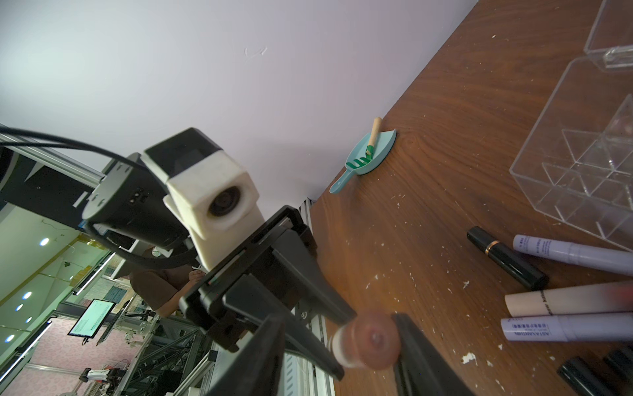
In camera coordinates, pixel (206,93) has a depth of 563mm.
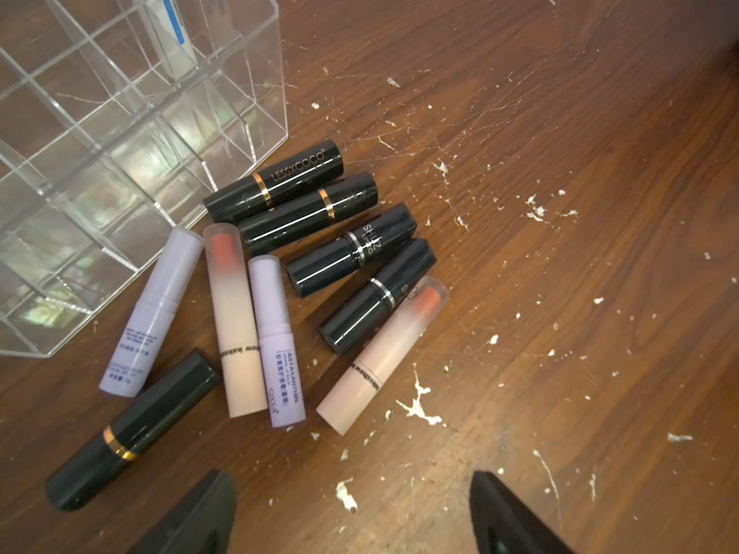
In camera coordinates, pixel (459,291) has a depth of 199mm.
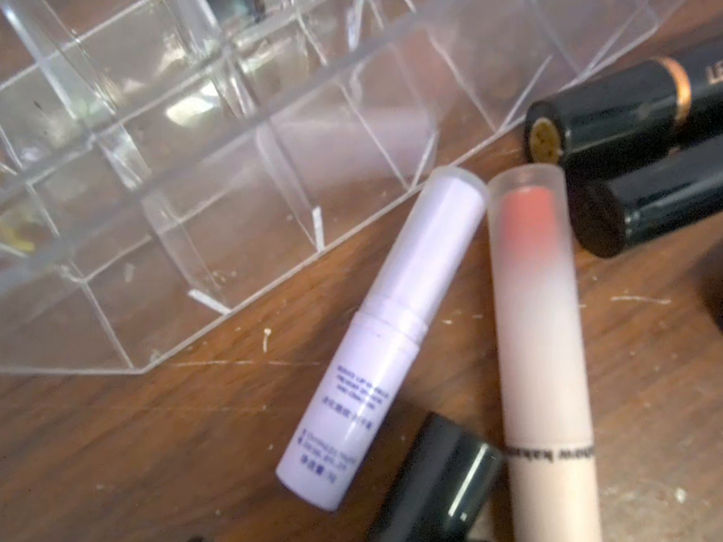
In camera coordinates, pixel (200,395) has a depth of 110mm.
